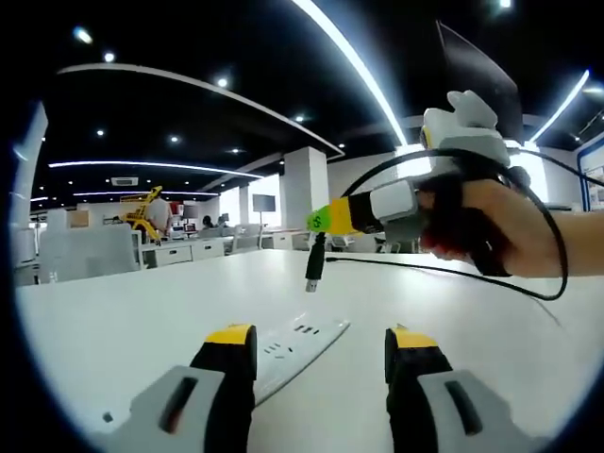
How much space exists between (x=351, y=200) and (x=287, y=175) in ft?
14.967

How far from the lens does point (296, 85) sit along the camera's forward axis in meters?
2.258

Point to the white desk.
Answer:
(142,310)

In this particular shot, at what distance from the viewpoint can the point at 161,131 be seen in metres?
2.516

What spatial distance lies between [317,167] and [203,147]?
268.0 centimetres

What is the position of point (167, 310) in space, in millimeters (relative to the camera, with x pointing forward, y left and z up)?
(212, 217, -114)

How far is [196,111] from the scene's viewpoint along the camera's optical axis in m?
2.369

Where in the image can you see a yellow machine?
(142, 212)

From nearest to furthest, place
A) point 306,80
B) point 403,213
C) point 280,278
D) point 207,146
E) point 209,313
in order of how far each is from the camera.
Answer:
1. point 403,213
2. point 209,313
3. point 280,278
4. point 306,80
5. point 207,146

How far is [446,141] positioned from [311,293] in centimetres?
27.4

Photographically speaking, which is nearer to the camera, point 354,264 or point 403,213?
point 403,213

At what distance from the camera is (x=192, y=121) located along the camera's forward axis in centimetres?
258.2

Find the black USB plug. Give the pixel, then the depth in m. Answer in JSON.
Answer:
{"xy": [312, 274], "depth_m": 0.176}

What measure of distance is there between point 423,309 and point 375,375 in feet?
0.425

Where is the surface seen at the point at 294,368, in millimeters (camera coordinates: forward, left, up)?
(128, 17, -105)

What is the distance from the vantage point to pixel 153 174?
3886 mm

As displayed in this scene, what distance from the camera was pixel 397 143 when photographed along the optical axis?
4.172m

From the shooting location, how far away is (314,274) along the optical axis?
176 millimetres

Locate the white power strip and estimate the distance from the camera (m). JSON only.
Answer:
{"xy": [303, 337], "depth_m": 0.176}

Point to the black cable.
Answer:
(436, 269)

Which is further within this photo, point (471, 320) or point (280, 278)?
point (280, 278)

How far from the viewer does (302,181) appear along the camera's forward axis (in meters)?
4.212
